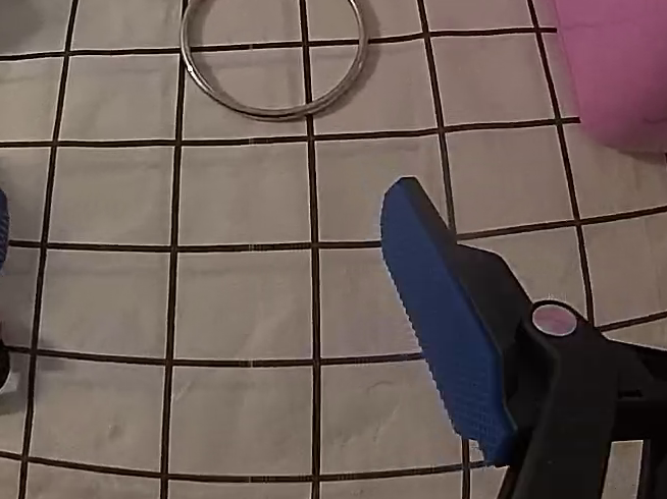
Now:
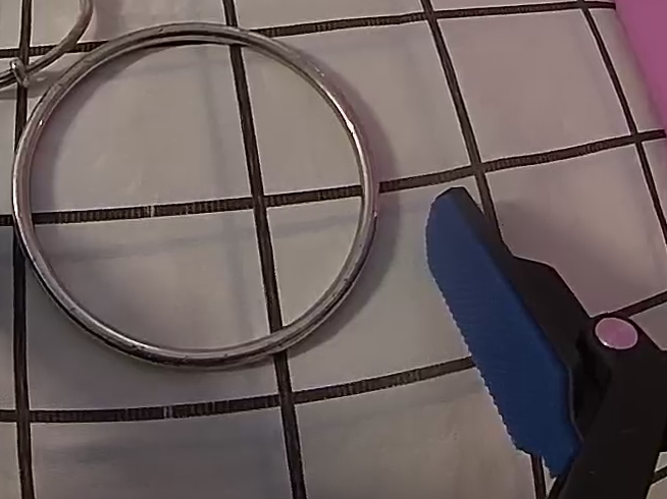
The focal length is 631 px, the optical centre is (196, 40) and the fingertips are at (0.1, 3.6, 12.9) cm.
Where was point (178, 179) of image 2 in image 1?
[266, 31]
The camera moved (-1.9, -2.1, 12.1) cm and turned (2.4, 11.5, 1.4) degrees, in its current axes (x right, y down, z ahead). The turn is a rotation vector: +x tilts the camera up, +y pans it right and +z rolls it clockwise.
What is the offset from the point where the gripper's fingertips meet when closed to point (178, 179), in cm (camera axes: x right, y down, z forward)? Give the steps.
In image 1: (266, 31)
Lens distortion: small
Corrected for the turn = (266, 31) rotated by (-2.4, -11.5, -1.4) degrees = (139, 57)
Disparity in y = 57 - 179 = -122 px
Pixels from centre = 57 - 40 = 17 px
Depth = (focal length * move down - pixels from centre * move ahead) / disparity = (631 * (-2.1) - 17 * 12.1) / (-122) = (-1325.1 - 205.7) / (-122) = -1530.8 / (-122) = 12.5 cm
Right of the camera = (x - centre x) * depth / focal length = (178 - 196) * 12.5 / 631 = -0.4 cm
Down from the camera = (y - centre y) * depth / focal length = (179 - 40) * 12.5 / 631 = 2.8 cm
Offset = (right, down, depth) - fingertips = (-0.4, 2.8, 12.5) - (0.1, 3.6, 12.9) = (-0.5, -0.8, -0.4) cm
Between the fingers? yes
